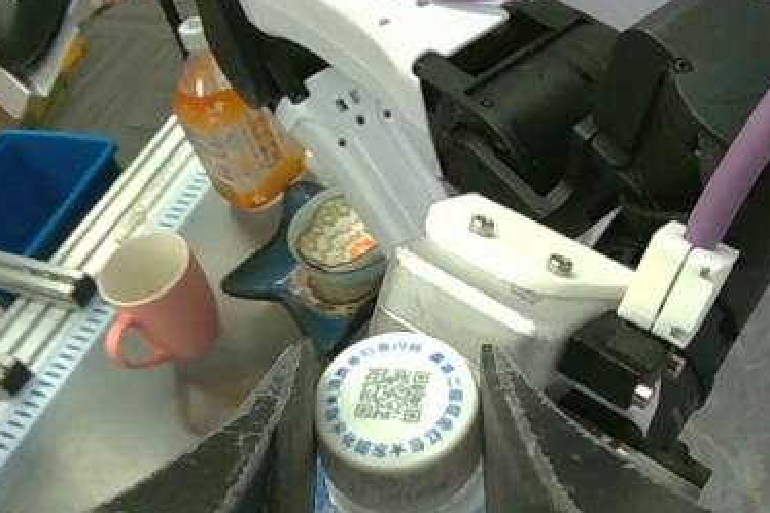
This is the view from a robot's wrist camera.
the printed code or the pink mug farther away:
the pink mug
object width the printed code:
10 mm
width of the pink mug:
84 mm
